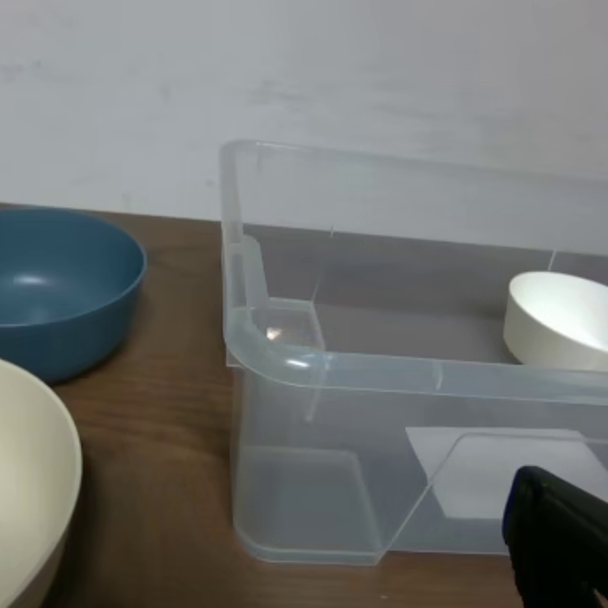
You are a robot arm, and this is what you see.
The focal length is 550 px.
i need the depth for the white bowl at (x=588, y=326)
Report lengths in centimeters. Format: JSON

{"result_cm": 41.7}

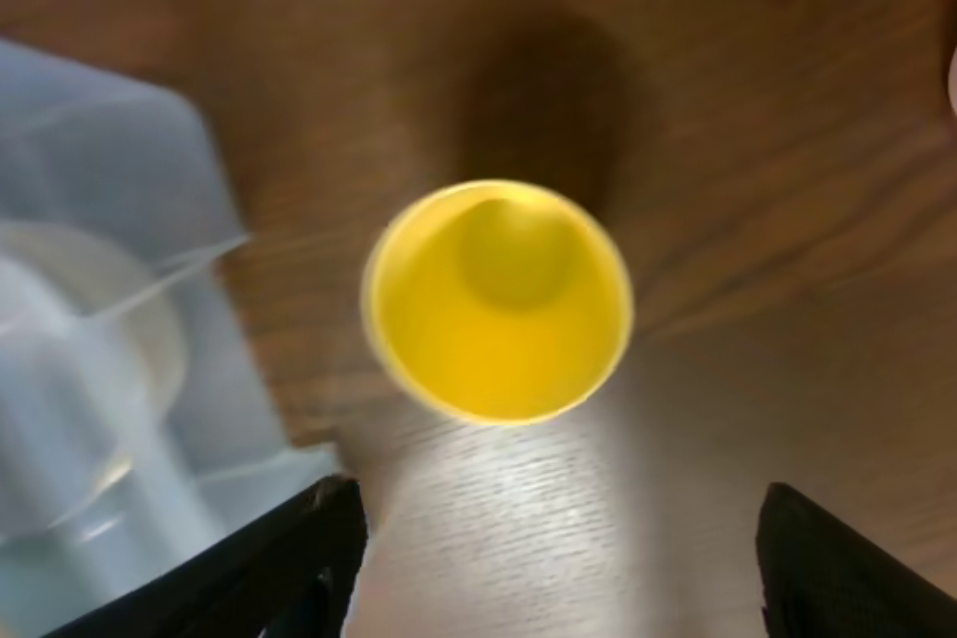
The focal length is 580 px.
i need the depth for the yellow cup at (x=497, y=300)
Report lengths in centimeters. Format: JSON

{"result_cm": 25.0}

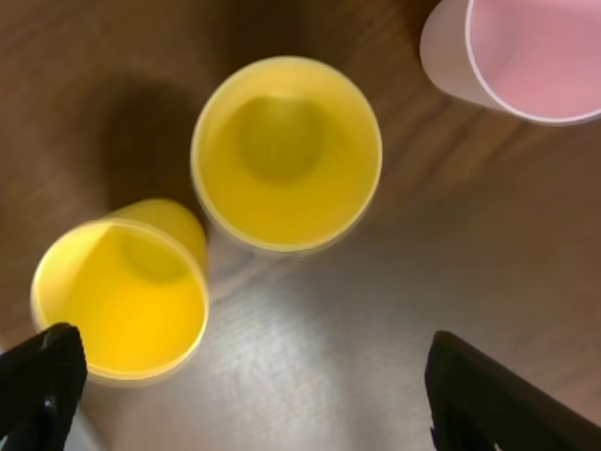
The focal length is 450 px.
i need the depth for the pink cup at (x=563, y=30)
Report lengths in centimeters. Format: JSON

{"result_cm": 20.6}

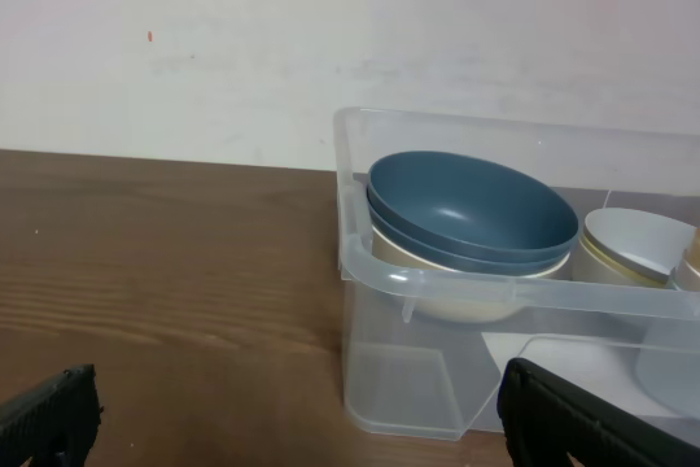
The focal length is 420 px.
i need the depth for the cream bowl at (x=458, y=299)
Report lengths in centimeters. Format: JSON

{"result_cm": 18.1}

